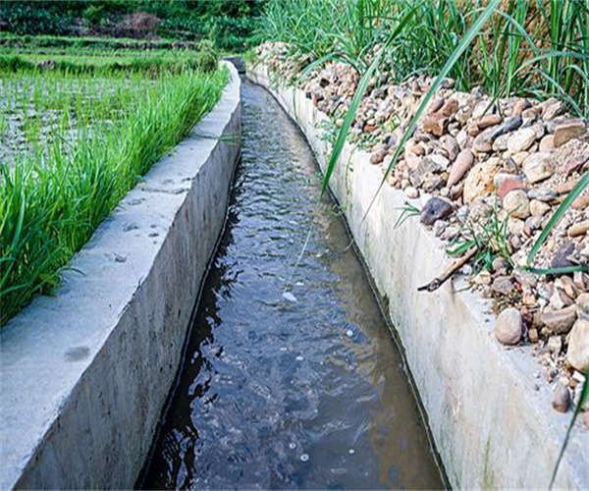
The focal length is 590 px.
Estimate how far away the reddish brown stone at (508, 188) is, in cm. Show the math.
Edge pixels: (497, 194), (523, 182)
Actual size ≈ 9.4 cm
Size in pixels = √((523 - 497)² + (194 - 182)²) = 29 px
Depth = focal length × actual size / size in pixels = 590 × 9.4 / 29 = 191.2 cm
